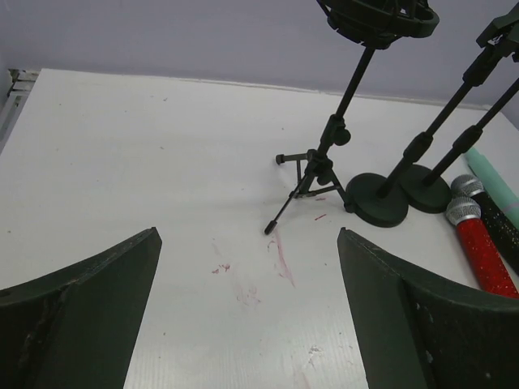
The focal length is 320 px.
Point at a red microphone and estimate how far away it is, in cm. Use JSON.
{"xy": [464, 211], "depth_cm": 52.0}
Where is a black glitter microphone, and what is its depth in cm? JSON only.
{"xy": [467, 185], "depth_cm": 56.3}
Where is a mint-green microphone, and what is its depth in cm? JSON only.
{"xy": [495, 184], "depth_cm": 60.4}
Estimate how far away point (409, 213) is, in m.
0.549
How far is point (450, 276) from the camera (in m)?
0.484
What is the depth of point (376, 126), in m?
0.694
